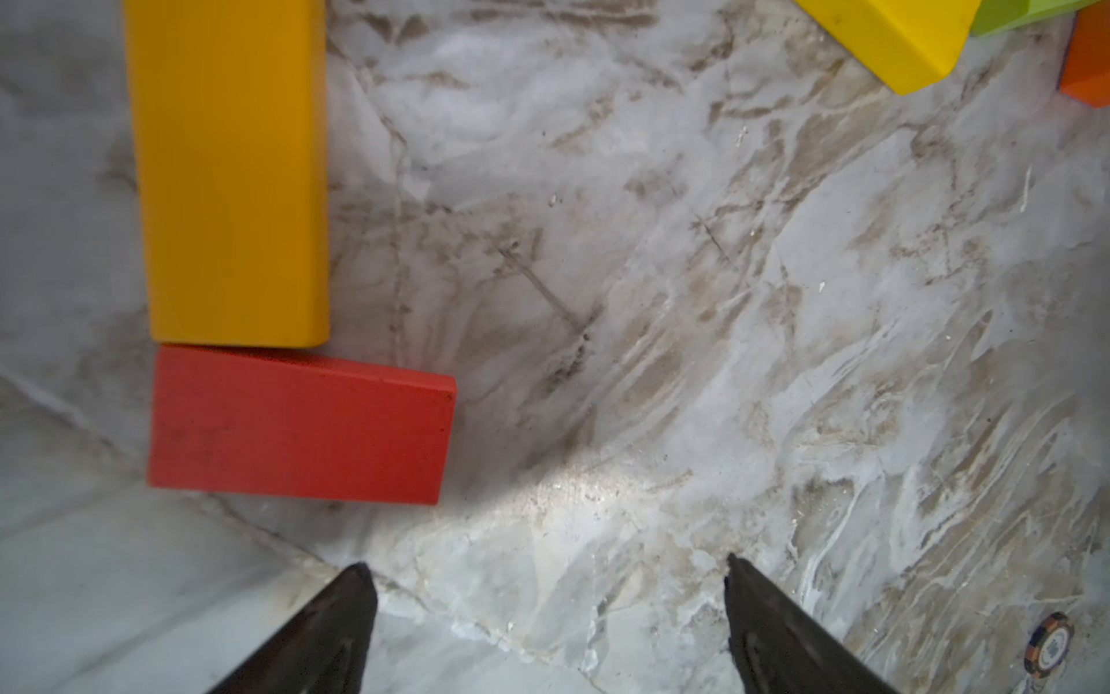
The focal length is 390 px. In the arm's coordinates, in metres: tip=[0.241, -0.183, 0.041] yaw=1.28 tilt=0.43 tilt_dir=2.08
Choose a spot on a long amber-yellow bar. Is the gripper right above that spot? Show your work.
Long amber-yellow bar: at (230, 174)
Going straight down, the gripper lands at: (517, 511)
Error right in the image ≈ -0.062 m
Error up in the image ≈ 0.088 m
Image right, in the arm's axes = (cos(yaw), sin(yaw)) = (cos(1.28), sin(1.28)) = (0.287, 0.958)
Image up, in the arm's axes = (-sin(yaw), cos(yaw)) = (-0.958, 0.287)
Move = error right × image right + error up × image up = -0.062 × (0.287, 0.958) + 0.088 × (-0.958, 0.287) = (-0.102, -0.034) m
New position = tip + move = (0.241, -0.183) + (-0.102, -0.034) = (0.139, -0.217) m
Distance to move = √((-0.102)² + (-0.034)²) = 0.108 m
Lined up (within 0.02 m)? 0.108 ≥ 0.02, so no
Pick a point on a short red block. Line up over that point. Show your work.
Short red block: at (298, 424)
Going straight down, the gripper lands at: (517, 511)
Error right in the image ≈ -0.055 m
Error up in the image ≈ 0.038 m
Image right, in the arm's axes = (cos(yaw), sin(yaw)) = (cos(1.28), sin(1.28)) = (0.287, 0.958)
Image up, in the arm's axes = (-sin(yaw), cos(yaw)) = (-0.958, 0.287)
Move = error right × image right + error up × image up = -0.055 × (0.287, 0.958) + 0.038 × (-0.958, 0.287) = (-0.052, -0.042) m
New position = tip + move = (0.241, -0.183) + (-0.052, -0.042) = (0.189, -0.225) m
Distance to move = √((-0.052)² + (-0.042)²) = 0.067 m
Lined up before moving (within 0.02 m)? 0.067 ≥ 0.02, so no
